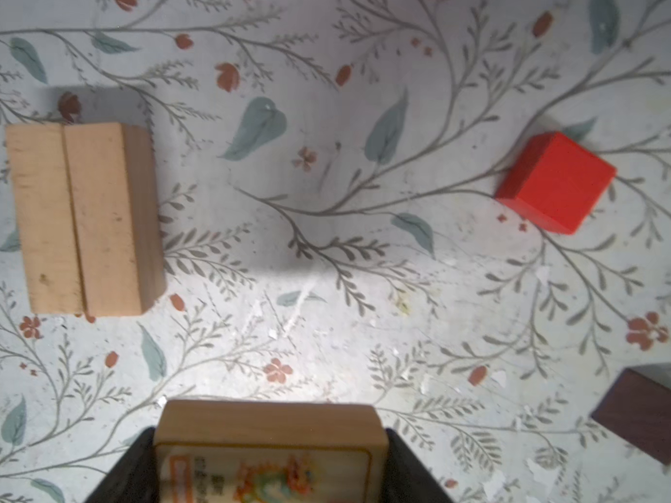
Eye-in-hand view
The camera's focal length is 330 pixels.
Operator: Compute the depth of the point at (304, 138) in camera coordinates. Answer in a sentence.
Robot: The camera sees the point at (304, 138) at a depth of 154 millimetres.
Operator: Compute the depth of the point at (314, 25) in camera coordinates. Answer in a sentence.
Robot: The camera sees the point at (314, 25) at a depth of 148 millimetres.
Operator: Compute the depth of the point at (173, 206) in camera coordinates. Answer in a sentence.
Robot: The camera sees the point at (173, 206) at a depth of 149 millimetres.
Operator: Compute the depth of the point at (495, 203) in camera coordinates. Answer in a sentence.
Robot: The camera sees the point at (495, 203) at a depth of 171 millimetres.
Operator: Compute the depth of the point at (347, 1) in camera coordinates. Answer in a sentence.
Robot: The camera sees the point at (347, 1) at a depth of 148 millimetres.
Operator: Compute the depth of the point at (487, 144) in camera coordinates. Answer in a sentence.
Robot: The camera sees the point at (487, 144) at a depth of 166 millimetres.
